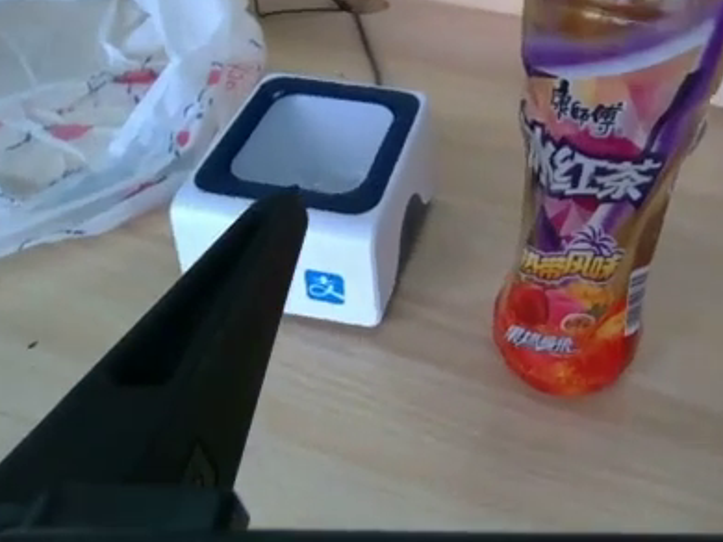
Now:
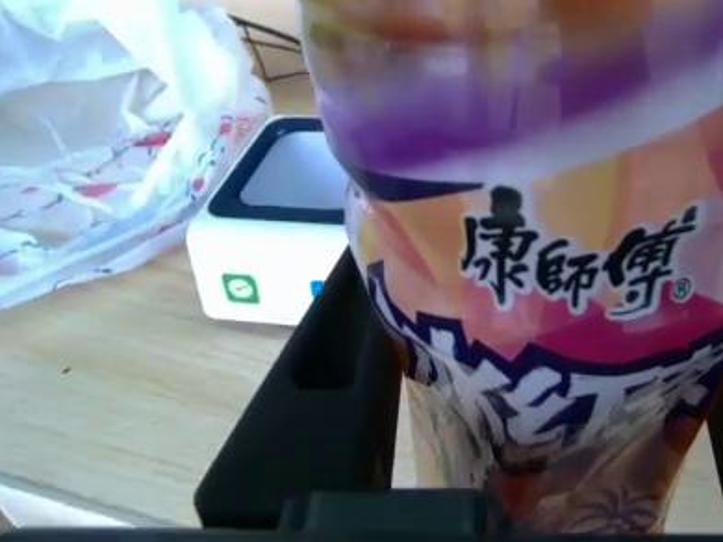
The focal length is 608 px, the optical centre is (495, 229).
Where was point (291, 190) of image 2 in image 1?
[283, 165]
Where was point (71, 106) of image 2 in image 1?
[42, 29]
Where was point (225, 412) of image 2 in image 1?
hidden
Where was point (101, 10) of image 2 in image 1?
out of view
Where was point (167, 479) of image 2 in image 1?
hidden
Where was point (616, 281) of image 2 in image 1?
moved
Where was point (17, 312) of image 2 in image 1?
out of view
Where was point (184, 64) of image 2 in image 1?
out of view
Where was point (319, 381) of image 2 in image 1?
on the gripper
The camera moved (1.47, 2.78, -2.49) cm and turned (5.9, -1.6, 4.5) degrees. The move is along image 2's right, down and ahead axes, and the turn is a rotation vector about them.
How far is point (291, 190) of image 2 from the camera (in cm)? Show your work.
Match in image 1: (283, 165)
Lens distortion: small
Corrected for the turn = (283, 165) rotated by (-5.9, 1.6, -4.5) degrees = (301, 244)
Parallax in y = 244 − 190 = 54 px
Pixels from centre = 244 − 229 = 15 px
Depth = (focal length × move down − pixels from centre × move ahead) / parallax = (608 × 2.78 − 15 × (-2.49)) / 54 = (1690.24 − (-37.35)) / 54 = 1727.59 / 54 = 32.0 cm
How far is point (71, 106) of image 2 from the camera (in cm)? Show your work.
Match in image 1: (42, 29)
Lens distortion: small
Corrected for the turn = (42, 29) rotated by (-5.9, 1.6, -4.5) degrees = (67, 133)
Parallax in y = 133 − 106 = 27 px
Pixels from centre = 133 − 229 = -96 px
Depth = (focal length × move down − pixels from centre × move ahead) / parallax = (608 × 2.78 − (-96) × (-2.49)) / 27 = (1690.24 − 239.04) / 27 = 1451.2 / 27 = 53.7 cm
